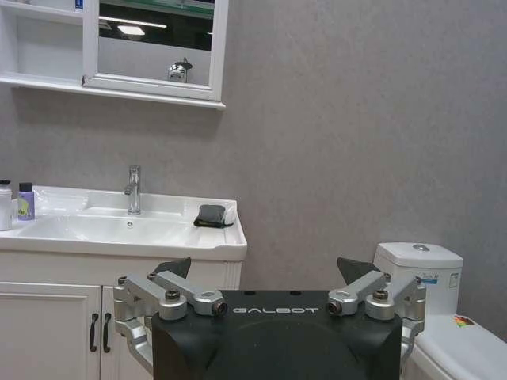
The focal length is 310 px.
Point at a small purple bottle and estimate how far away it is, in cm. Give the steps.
Position in the image: (26, 201)
Edge pixels: (26, 183), (26, 220)
Size in pixels = 220 - 183 = 37 px
Actual size ≈ 12.3 cm
Distance from the camera = focal length × actual size / size in pixels = 310 × 12.3 / 37 = 103.1 cm
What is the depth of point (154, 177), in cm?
128.8
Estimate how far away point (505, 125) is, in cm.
147.1
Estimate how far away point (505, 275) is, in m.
1.636
